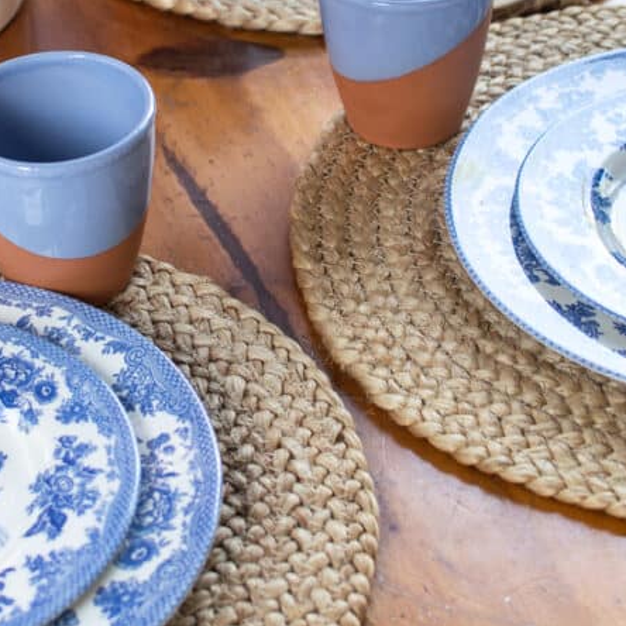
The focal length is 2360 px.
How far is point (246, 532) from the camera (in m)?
0.969
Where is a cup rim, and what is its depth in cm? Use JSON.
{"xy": [59, 164], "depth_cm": 100.5}
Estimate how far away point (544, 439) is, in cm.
100.2
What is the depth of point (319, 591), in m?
0.949
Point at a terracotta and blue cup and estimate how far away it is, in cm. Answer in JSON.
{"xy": [58, 168], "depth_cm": 100.7}
